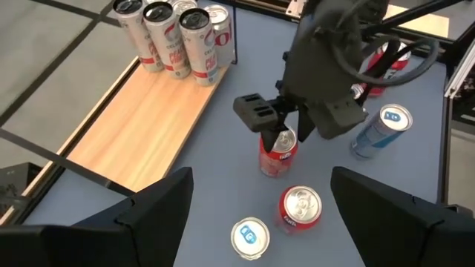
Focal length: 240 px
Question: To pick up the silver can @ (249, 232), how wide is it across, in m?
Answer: 0.051 metres

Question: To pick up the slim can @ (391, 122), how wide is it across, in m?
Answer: 0.051 metres

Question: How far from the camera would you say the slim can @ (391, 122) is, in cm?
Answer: 39.9 centimetres

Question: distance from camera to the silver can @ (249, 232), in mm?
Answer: 322 millimetres

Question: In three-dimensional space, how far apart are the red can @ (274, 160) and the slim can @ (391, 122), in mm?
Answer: 205 millimetres

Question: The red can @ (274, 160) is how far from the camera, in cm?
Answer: 40.2 centimetres

